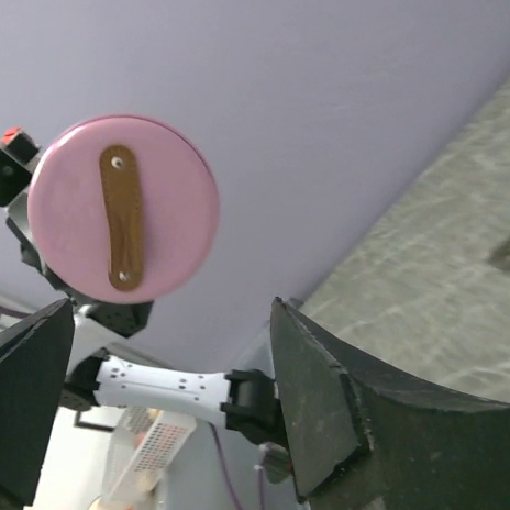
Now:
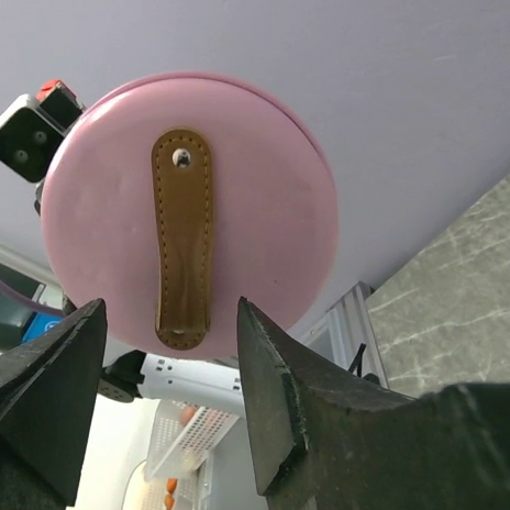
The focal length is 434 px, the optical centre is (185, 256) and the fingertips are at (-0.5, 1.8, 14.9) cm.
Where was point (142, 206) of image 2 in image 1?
[94, 195]
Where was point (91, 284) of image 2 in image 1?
[62, 253]
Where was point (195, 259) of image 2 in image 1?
[130, 227]
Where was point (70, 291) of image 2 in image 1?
[49, 260]
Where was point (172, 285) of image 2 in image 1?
[117, 244]
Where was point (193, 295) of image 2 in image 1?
[132, 251]
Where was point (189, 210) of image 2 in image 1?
[125, 195]
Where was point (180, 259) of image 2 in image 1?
[121, 227]
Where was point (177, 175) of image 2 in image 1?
[115, 173]
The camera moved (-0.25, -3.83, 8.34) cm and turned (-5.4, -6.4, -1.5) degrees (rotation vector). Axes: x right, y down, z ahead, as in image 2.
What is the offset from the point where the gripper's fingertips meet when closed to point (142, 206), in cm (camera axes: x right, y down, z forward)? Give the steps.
Same point in image 1: (94, 195)
Lens distortion: small
With the camera's turn undone = (94, 195) rotated by (5.4, 6.4, 1.5) degrees = (145, 152)
Disparity in y = 152 - 206 = -54 px
Pixels from centre = 152 - 256 = -104 px
Depth = (focal length × move down - pixels from centre × move ahead) / disparity = (434 × (-3.83) - (-104) × 8.34) / (-54) = (-1662.22 - (-867.36)) / (-54) = -794.86 / (-54) = 14.7 cm
Right of the camera = (x - centre x) × depth / focal length = (142 - 185) × 14.7 / 434 = -1.5 cm
Down from the camera = (y - centre y) × depth / focal length = (206 - 256) × 14.7 / 434 = -1.7 cm
Offset = (right, down, depth) - fingertips = (-1.5, -1.7, 14.7) - (-0.5, 1.8, 14.9) = (-1.0, -3.5, -0.2) cm
Between the fingers? no
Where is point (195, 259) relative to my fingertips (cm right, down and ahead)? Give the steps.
Same point in image 1: (130, 227)
Lens distortion: small
With the camera's turn undone = (130, 227) rotated by (5.4, 6.4, 1.5) degrees = (180, 185)
Disparity in y = 185 - 259 = -74 px
Pixels from centre = 185 - 256 = -71 px
Depth = (focal length × move down - pixels from centre × move ahead) / disparity = (434 × (-3.83) - (-71) × 8.34) / (-74) = (-1662.22 - (-592.14)) / (-74) = -1070.08 / (-74) = 14.5 cm
Right of the camera = (x - centre x) × depth / focal length = (195 - 185) × 14.5 / 434 = 0.3 cm
Down from the camera = (y - centre y) × depth / focal length = (259 - 256) × 14.5 / 434 = 0.1 cm
Offset = (right, down, depth) - fingertips = (0.3, 0.1, 14.5) - (-0.5, 1.8, 14.9) = (0.8, -1.7, -0.4) cm
Between the fingers? maybe
